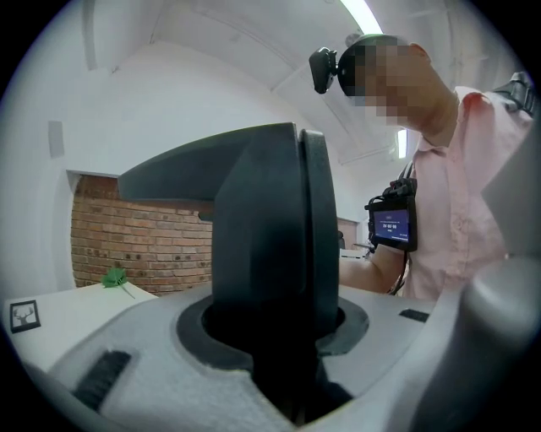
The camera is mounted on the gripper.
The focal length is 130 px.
- Estimate how far from the lens pixel (363, 192) is. Tell me briefly.
- Depth: 334 centimeters.
- farther from camera: pixel (359, 112) than pixel (355, 191)? Reply YES or NO.
- NO
- Figure out whether pixel (322, 103) or pixel (278, 213) is nearer the camera. Tell me briefly.
- Should be pixel (278, 213).
